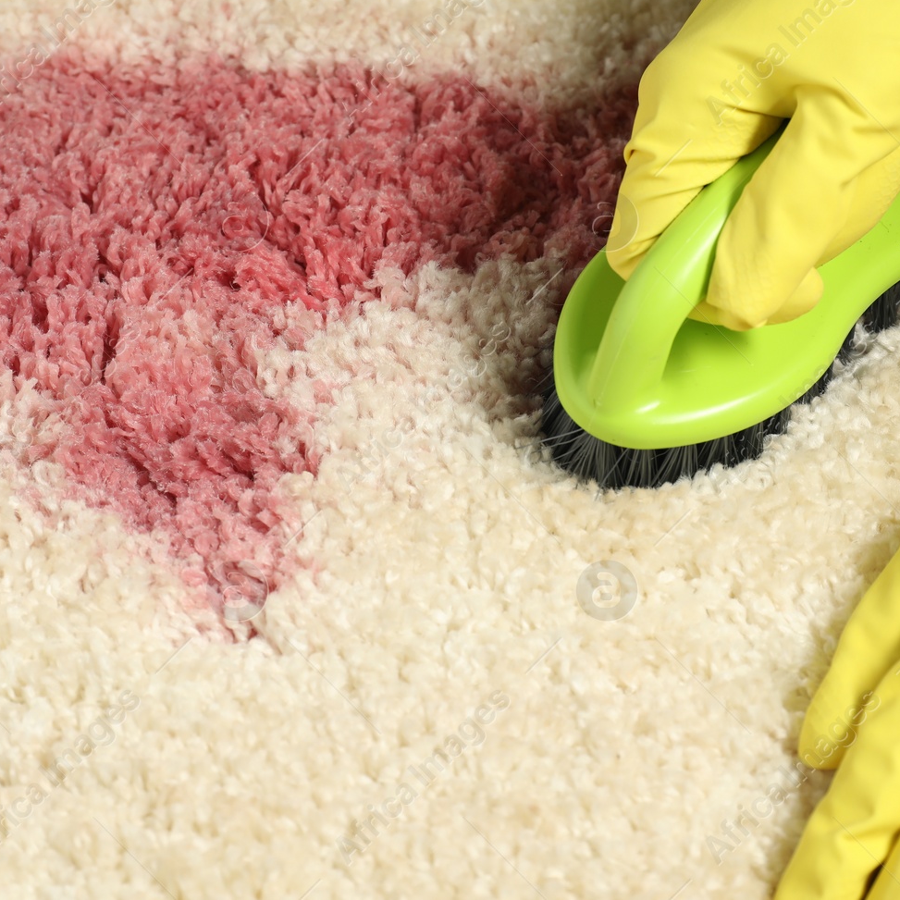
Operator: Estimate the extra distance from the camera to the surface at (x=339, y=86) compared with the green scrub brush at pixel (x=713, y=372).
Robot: The offset in depth of the surface at (x=339, y=86) relative to the green scrub brush at pixel (x=713, y=372) is 122 millimeters.
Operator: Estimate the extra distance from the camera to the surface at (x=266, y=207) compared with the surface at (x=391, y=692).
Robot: The offset in depth of the surface at (x=266, y=207) relative to the surface at (x=391, y=692) is 114 millimeters.
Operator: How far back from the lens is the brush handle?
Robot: The camera's distance to the brush handle comes out to 535 millimeters.
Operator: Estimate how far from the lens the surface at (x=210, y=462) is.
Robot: From the lens, the surface at (x=210, y=462) is about 602 millimeters away.
